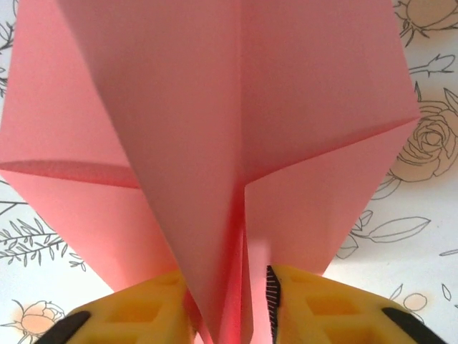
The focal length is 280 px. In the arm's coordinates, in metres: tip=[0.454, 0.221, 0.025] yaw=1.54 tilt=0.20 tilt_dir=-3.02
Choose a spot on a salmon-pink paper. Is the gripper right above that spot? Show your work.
Salmon-pink paper: pixel (182, 132)
Going straight down, the gripper lands at: (234, 278)
Error right in the picture ≈ -0.011 m
Error up in the picture ≈ 0.051 m
Picture right, in the arm's axes = (cos(yaw), sin(yaw)) = (cos(1.54), sin(1.54)) = (0.031, 1.000)
Picture up, in the arm's axes = (-sin(yaw), cos(yaw)) = (-1.000, 0.031)
Move = error right * picture right + error up * picture up = -0.011 * (0.031, 1.000) + 0.051 * (-1.000, 0.031) = (-0.051, -0.009) m
Target = tip + move = (0.454, 0.221) + (-0.051, -0.009) = (0.403, 0.212) m
Length of the move = sqrt((-0.051)^2 + (-0.009)^2) = 0.052 m
Lined up (within 0.02 m)? 0.052 >= 0.02, so no
